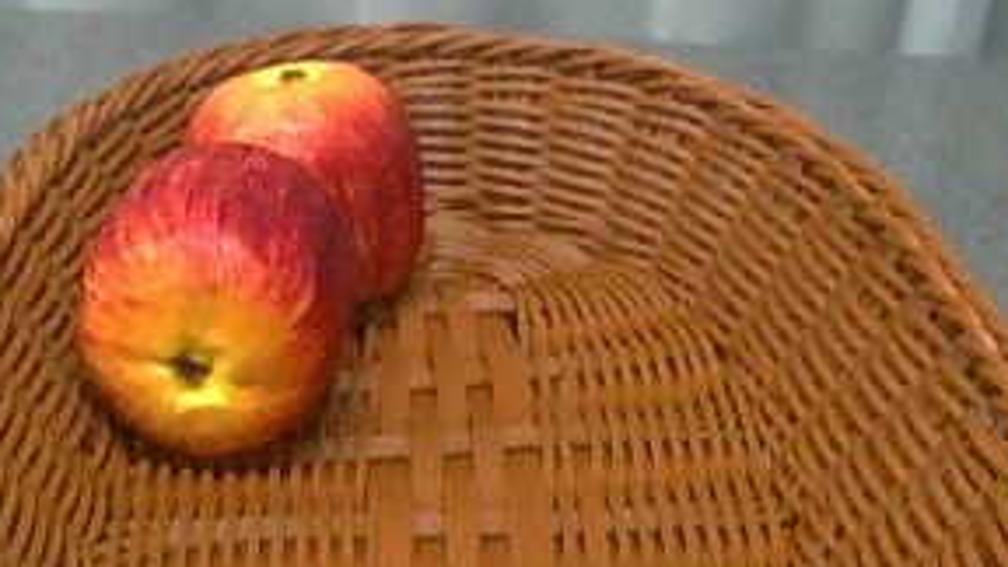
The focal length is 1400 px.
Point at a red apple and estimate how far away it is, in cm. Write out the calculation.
Location: (313, 113)
Endpoints: (247, 74), (423, 239)
Apparent size = sqrt((423 - 247)^2 + (239 - 74)^2) = 241 px
True size ≈ 6.7 cm
Depth = focal length * true size / apparent size = 1400 * 6.7 / 241 = 38.9 cm
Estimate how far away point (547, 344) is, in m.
0.40
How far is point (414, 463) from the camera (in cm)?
35.0
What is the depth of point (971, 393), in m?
0.29
